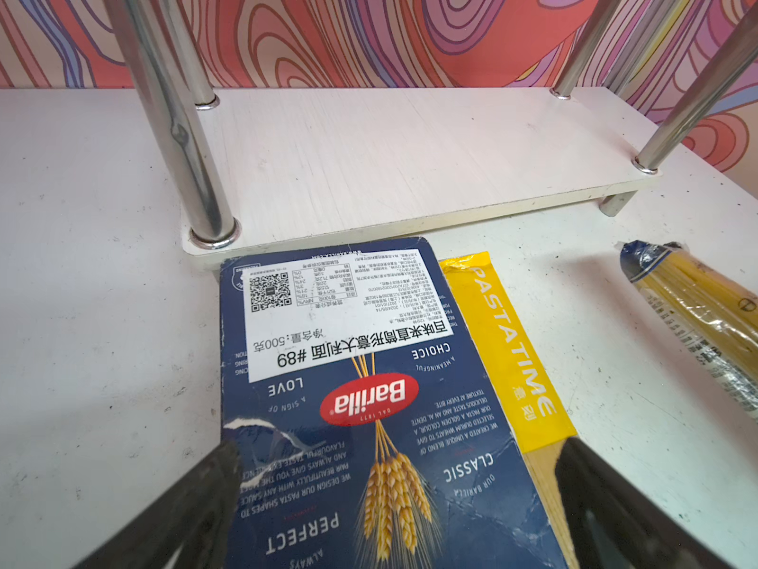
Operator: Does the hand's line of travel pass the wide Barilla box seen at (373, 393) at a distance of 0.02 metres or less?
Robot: no
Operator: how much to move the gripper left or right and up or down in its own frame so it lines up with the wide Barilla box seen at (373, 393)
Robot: 0.012 metres left / 0.034 metres down
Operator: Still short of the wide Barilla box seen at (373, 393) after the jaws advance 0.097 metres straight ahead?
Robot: no
